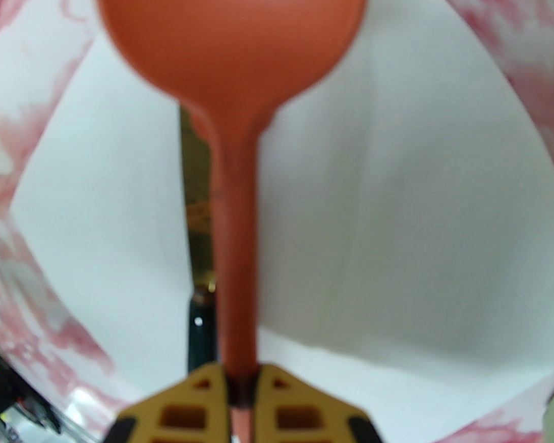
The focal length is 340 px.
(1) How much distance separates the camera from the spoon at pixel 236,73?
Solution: About 50 mm.
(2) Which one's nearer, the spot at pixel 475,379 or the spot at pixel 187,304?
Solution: The spot at pixel 475,379.
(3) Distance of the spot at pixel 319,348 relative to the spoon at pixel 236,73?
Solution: About 88 mm.
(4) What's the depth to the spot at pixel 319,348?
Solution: About 105 mm.
